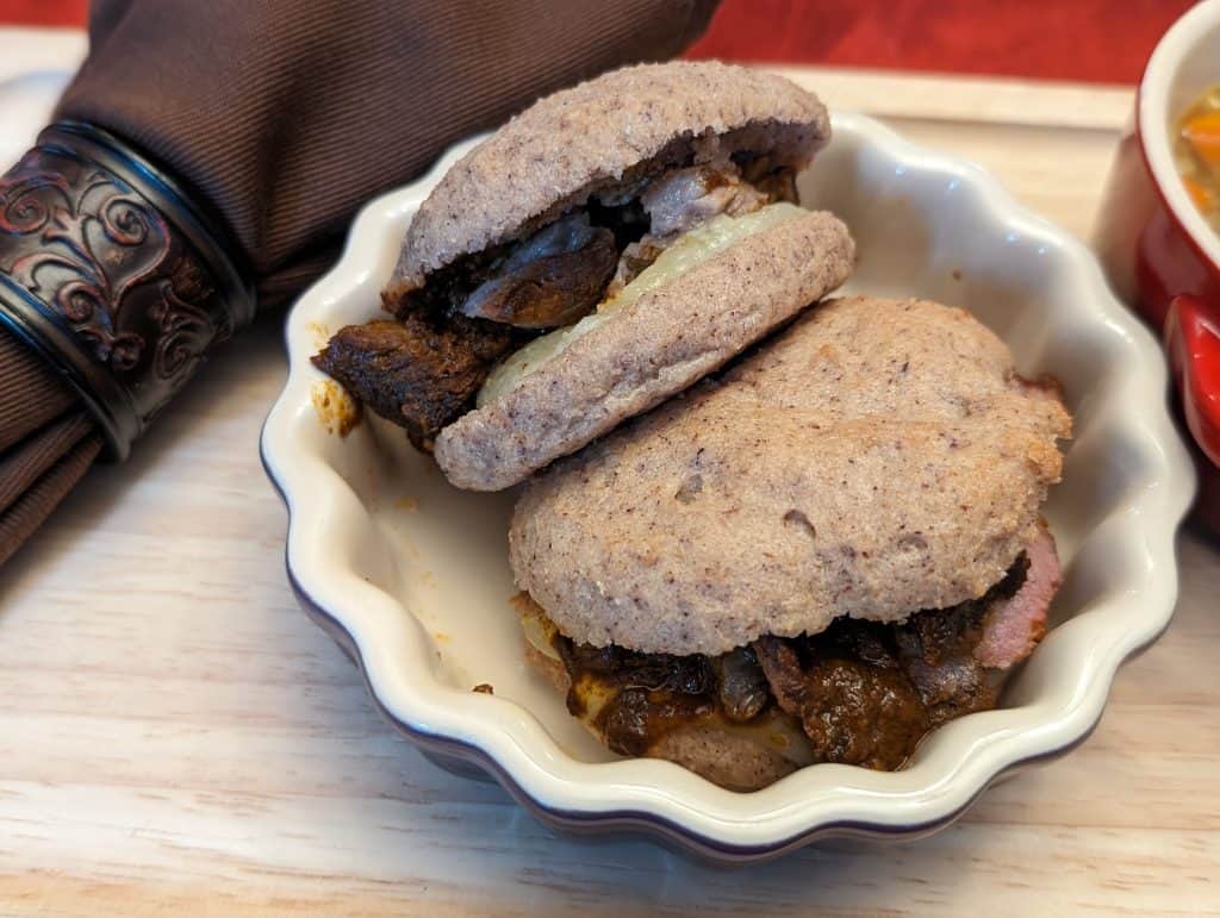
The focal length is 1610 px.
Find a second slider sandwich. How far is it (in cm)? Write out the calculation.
Location: (597, 267)
Edges: (373, 410), (823, 110)
Size in the image = √((823 − 373)² + (410 − 110)²) = 541 px
Physical size ≈ 8.2 cm
Depth = focal length × physical size ÷ size in the image = 1610 × 8.2 ÷ 541 = 24.4 cm
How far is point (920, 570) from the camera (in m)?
0.224
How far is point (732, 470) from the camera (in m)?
0.233
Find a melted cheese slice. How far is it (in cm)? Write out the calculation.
Location: (637, 288)
Edges: (475, 398), (796, 205)
Size in the image = √((796 − 475)² + (398 − 205)²) = 375 px
Physical size ≈ 5.7 cm
Depth = focal length × physical size ÷ size in the image = 1610 × 5.7 ÷ 375 = 24.5 cm
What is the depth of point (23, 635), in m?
0.275
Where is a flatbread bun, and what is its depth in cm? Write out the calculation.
Location: (802, 488)
Edges: (518, 580), (1060, 405)
Size in the image = √((1060 − 518)² + (580 − 405)²) = 570 px
Physical size ≈ 8.2 cm
Depth = focal length × physical size ÷ size in the image = 1610 × 8.2 ÷ 570 = 23.2 cm
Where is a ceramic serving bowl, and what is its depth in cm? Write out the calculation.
Location: (460, 574)
Edges: (313, 611), (1177, 443)
Size in the image = √((1177 − 313)² + (611 − 443)²) = 880 px
Physical size ≈ 13.9 cm
Depth = focal length × physical size ÷ size in the image = 1610 × 13.9 ÷ 880 = 25.4 cm
